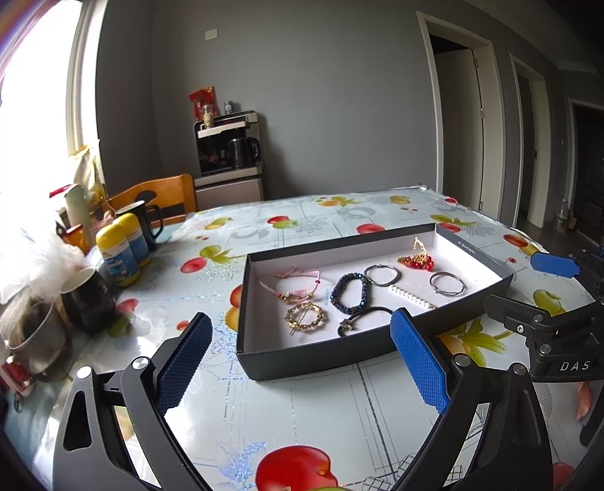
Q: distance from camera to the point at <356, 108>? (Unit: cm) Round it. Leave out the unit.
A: 128
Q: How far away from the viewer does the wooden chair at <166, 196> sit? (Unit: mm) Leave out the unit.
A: 700
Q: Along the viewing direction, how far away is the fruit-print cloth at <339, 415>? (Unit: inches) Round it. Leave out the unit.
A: 5
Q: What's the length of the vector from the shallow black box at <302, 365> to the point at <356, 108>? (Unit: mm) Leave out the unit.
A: 1539
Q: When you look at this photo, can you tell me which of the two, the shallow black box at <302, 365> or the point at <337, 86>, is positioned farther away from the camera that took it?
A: point at <337, 86>
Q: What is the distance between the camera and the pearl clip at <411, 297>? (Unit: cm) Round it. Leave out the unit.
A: 24
